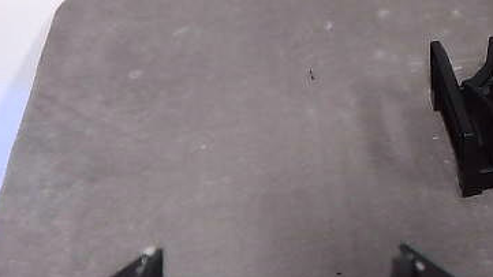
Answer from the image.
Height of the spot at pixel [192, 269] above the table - 0.0 inches
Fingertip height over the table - 13.3 inches
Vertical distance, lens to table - 17.8 inches
